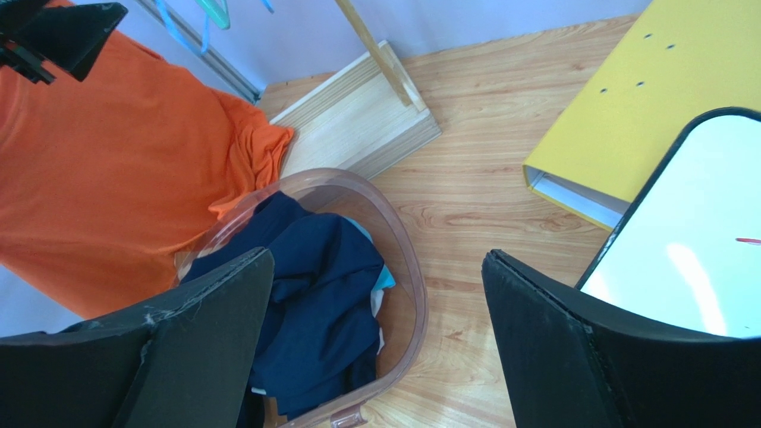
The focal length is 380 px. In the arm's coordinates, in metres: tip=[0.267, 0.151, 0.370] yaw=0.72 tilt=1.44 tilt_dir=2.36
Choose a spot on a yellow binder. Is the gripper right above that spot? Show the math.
Yellow binder: at (680, 70)
Going straight down, the gripper lands at: (527, 374)
Error right in the picture ≈ 0.219 m
Error up in the picture ≈ 0.264 m
Picture right, in the arm's axes = (cos(yaw), sin(yaw)) = (cos(0.72), sin(0.72)) = (0.752, 0.659)
Picture up, in the arm's axes = (-sin(yaw), cos(yaw)) = (-0.659, 0.752)
Move = error right · picture right + error up · picture up = 0.219 · (0.752, 0.659) + 0.264 · (-0.659, 0.752) = (-0.009, 0.343) m
New position = tip + move = (0.267, 0.151) + (-0.009, 0.343) = (0.258, 0.494) m
Length of the move = √((-0.009)² + 0.343²) = 0.343 m
Lined up (within 0.02 m)? 0.343 ≥ 0.02, so no
